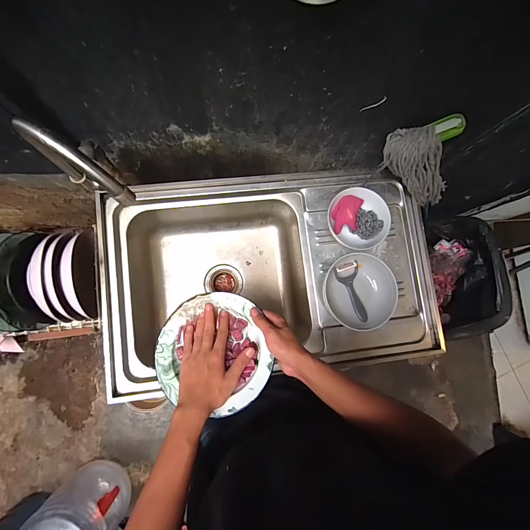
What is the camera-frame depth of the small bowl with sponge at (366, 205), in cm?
71.0
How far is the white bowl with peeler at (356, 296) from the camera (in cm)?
68.1
